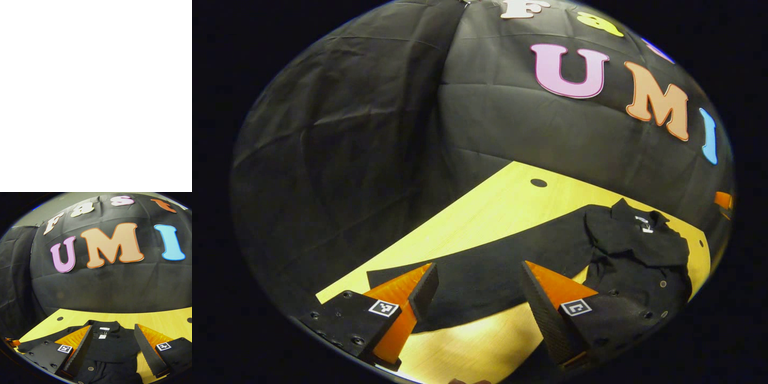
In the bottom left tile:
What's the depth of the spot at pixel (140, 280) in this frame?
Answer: The depth is 0.471 m.
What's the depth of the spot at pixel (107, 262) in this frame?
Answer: The depth is 0.517 m.
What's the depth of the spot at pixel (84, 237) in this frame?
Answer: The depth is 0.501 m.
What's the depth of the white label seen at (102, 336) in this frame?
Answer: The depth is 0.313 m.
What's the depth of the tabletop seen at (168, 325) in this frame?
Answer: The depth is 0.279 m.
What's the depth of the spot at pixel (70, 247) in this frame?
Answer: The depth is 0.577 m.
